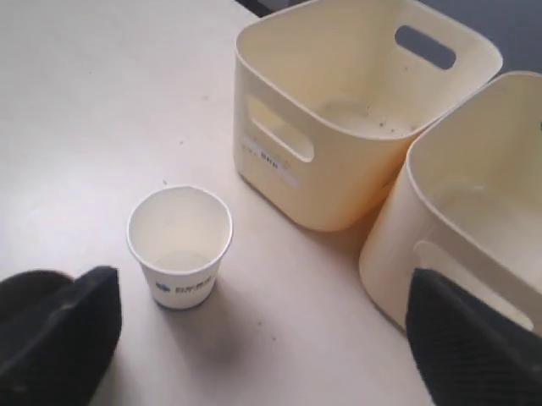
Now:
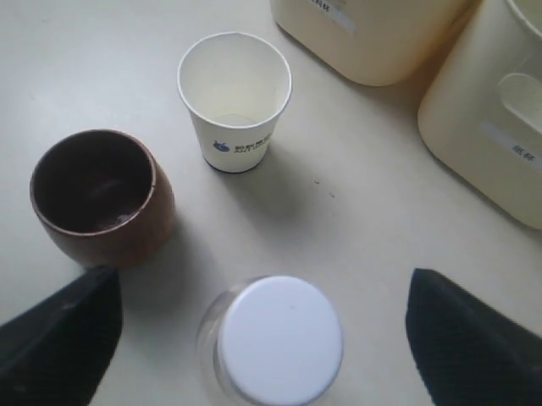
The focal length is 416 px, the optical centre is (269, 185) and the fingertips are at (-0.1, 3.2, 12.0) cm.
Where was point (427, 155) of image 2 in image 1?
[367, 300]
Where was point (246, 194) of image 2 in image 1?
[187, 333]
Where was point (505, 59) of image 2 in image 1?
[415, 229]
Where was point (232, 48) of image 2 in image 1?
[181, 201]
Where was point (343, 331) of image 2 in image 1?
out of view
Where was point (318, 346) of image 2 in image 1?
out of view
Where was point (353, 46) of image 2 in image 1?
[298, 198]
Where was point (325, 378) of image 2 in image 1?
out of view
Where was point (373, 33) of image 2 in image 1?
[313, 190]
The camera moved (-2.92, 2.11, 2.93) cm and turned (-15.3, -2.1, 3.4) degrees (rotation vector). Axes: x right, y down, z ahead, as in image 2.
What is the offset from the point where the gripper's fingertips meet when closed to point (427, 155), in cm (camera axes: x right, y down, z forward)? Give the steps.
In image 1: (367, 300)
Lens distortion: small
With the camera's turn undone = (367, 300) rotated by (15.3, 2.1, -3.4) degrees = (383, 180)
Disparity in x = 383 - 427 = -44 px
Pixels from centre = 383 - 269 = 114 px
Depth = (focal length * move right - pixels from centre * move ahead) / disparity = (416 * (-2.92) - 114 * 2.93) / (-44) = (-1214.72 - 334.02) / (-44) = -1548.74 / (-44) = 35.2 cm
Right of the camera ~ 13.2 cm
Down from the camera ~ -2.6 cm
Offset = (right, down, depth) - fingertips = (13.2, -2.6, 35.2) - (-0.1, 3.2, 12.0) = (13.3, -5.8, 23.2) cm
Would closing now pinch that exact spot? no
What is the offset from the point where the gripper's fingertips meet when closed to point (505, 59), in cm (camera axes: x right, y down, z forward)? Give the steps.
In image 1: (415, 229)
Lens distortion: small
With the camera's turn undone = (415, 229) rotated by (15.3, 2.1, -3.4) degrees = (433, 108)
Disparity in x = 433 - 505 = -72 px
Pixels from centre = 433 - 269 = 164 px
Depth = (focal length * move right - pixels from centre * move ahead) / disparity = (416 * (-2.92) - 164 * 2.93) / (-72) = (-1214.72 - 480.52) / (-72) = -1695.24 / (-72) = 23.5 cm
Right of the camera ~ 13.1 cm
Down from the camera ~ -7.0 cm
Offset = (right, down, depth) - fingertips = (13.1, -7.0, 23.5) - (-0.1, 3.2, 12.0) = (13.2, -10.2, 11.5) cm
Would closing now pinch that exact spot? no
